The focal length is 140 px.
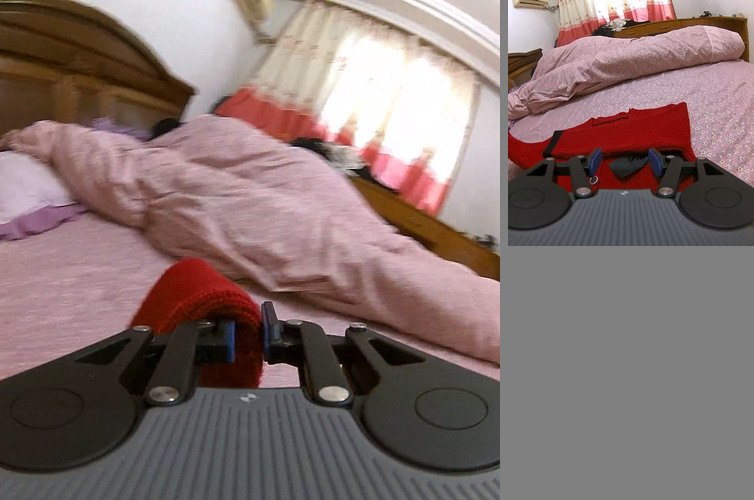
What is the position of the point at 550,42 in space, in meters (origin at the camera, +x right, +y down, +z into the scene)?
(-1.469, -1.449, 1.945)

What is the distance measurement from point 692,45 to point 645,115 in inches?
19.47

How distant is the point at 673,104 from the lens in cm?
38.0

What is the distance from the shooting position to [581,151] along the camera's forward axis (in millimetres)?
323

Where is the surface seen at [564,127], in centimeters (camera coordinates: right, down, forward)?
(-25.6, 1.9, 50.1)

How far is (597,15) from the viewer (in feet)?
6.722

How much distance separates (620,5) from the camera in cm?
196.4

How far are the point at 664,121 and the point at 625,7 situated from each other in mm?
2704

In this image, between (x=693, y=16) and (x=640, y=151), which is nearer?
(x=640, y=151)

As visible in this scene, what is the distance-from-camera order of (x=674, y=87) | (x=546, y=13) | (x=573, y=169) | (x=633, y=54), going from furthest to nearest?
(x=546, y=13) → (x=633, y=54) → (x=674, y=87) → (x=573, y=169)

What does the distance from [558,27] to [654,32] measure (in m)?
1.918

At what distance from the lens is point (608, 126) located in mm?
397

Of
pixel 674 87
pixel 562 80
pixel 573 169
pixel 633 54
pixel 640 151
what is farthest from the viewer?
pixel 562 80

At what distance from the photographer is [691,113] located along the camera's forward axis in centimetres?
36.1

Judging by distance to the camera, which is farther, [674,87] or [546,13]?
[546,13]

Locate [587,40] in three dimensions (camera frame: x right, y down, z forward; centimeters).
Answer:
(-35.8, -68.8, 98.7)

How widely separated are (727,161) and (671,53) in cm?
54.8

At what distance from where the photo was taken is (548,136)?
47.1cm

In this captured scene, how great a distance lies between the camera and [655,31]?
1923 millimetres

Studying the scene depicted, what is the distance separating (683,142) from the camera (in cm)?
26.2

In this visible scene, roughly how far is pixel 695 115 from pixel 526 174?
0.373 m

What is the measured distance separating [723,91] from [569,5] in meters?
2.919

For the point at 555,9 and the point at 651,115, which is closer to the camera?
the point at 651,115
